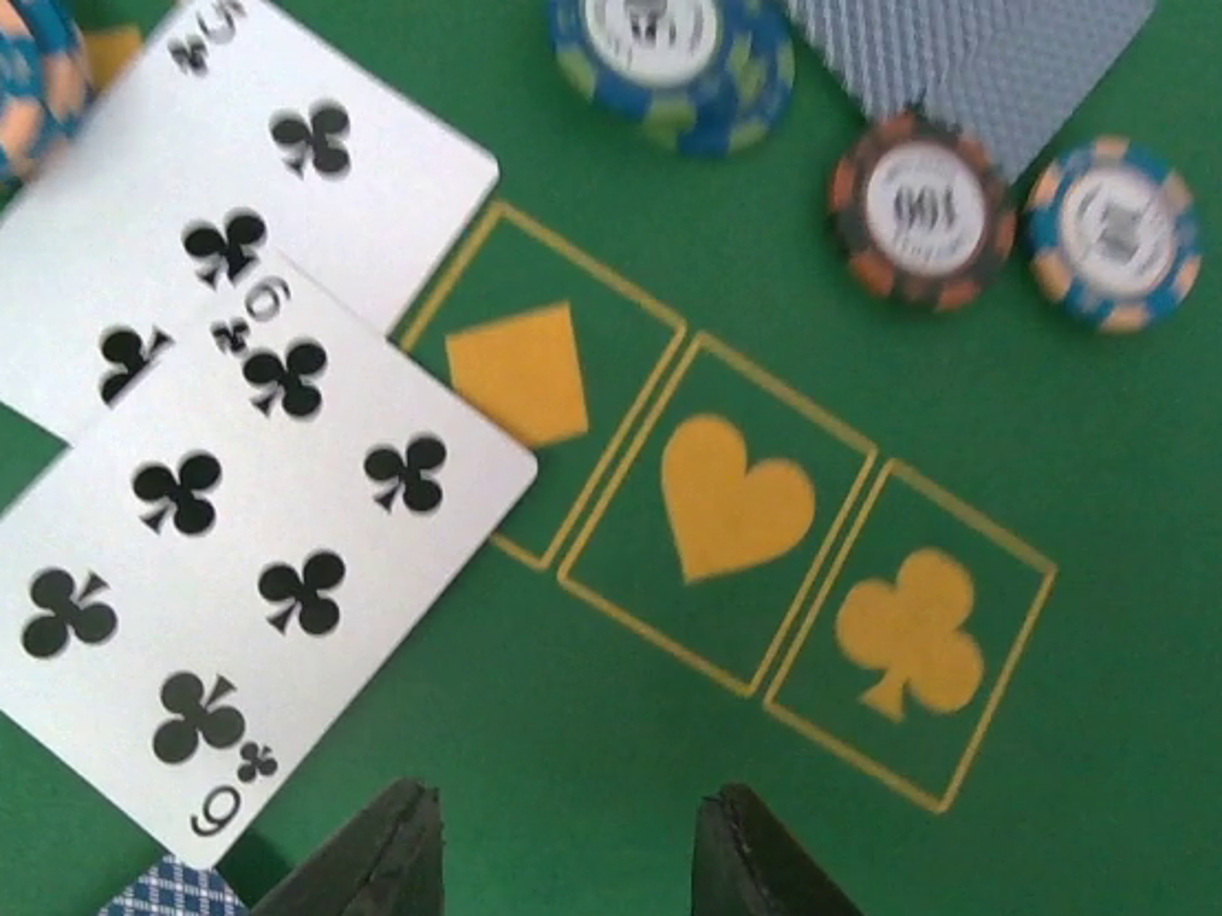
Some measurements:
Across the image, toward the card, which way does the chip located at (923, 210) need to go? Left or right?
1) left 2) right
1
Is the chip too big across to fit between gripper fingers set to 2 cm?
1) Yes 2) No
1
